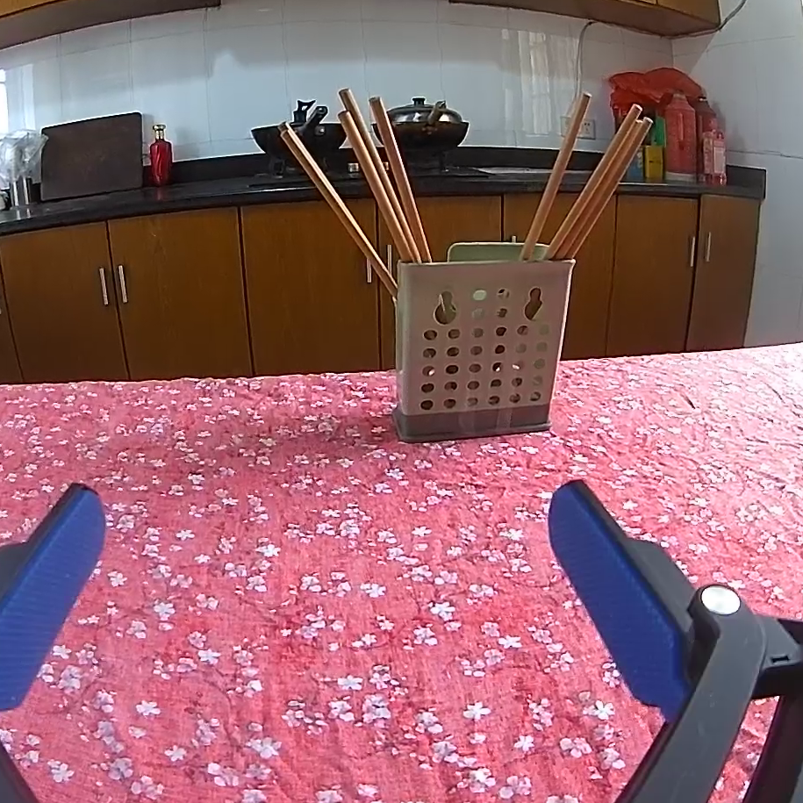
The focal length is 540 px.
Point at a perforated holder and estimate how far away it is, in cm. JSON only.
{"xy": [479, 324], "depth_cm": 38.8}
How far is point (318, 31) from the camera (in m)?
1.811
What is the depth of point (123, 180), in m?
1.857
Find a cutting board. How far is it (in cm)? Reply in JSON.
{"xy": [89, 157], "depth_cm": 182.0}
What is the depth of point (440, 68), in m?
1.891
